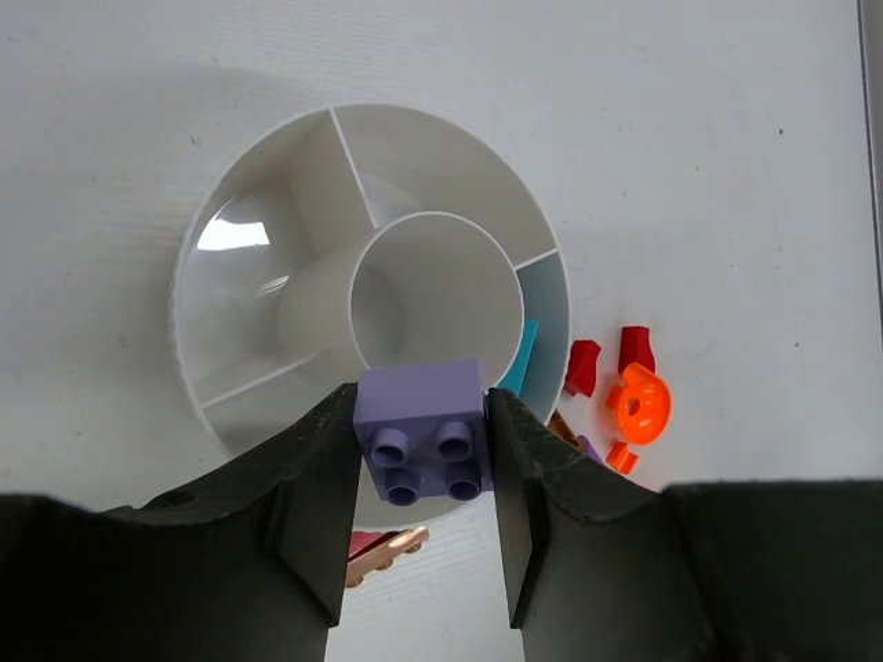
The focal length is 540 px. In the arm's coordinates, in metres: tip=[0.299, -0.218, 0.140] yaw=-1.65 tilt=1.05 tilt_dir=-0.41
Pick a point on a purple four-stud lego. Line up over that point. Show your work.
Purple four-stud lego: at (421, 442)
Spot straight below the gripper: (424, 397)
Error right in the image ≈ -0.007 m
Error up in the image ≈ -0.011 m
Image right, in the arm's axes = (cos(yaw), sin(yaw)) = (cos(-1.65), sin(-1.65)) = (-0.079, -0.997)
Image up, in the arm's axes = (-sin(yaw), cos(yaw)) = (0.997, -0.079)
Move = error right × image right + error up × image up = -0.007 × (-0.079, -0.997) + (-0.011) × (0.997, -0.079) = (-0.010, 0.008) m
Goal = tip + move = (0.299, -0.218) + (-0.010, 0.008) = (0.289, -0.210) m
Distance to move = √((-0.010)² + 0.008²) = 0.013 m
Lined up before moving (within 0.02 m)? 0.013 < 0.02, so yes
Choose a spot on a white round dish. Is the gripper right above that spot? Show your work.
White round dish: at (209, 264)
Spot straight below the gripper: (424, 397)
Error right in the image ≈ -0.045 m
Error up in the image ≈ 0.055 m
Image right, in the arm's axes = (cos(yaw), sin(yaw)) = (cos(-1.65), sin(-1.65)) = (-0.079, -0.997)
Image up, in the arm's axes = (-sin(yaw), cos(yaw)) = (0.997, -0.079)
Move = error right × image right + error up × image up = -0.045 × (-0.079, -0.997) + 0.055 × (0.997, -0.079) = (0.058, 0.041) m
Goal = tip + move = (0.299, -0.218) + (0.058, 0.041) = (0.357, -0.177) m
Distance to move = √(0.058² + 0.041²) = 0.071 m
Lined up (within 0.02 m)? 0.071 ≥ 0.02, so no
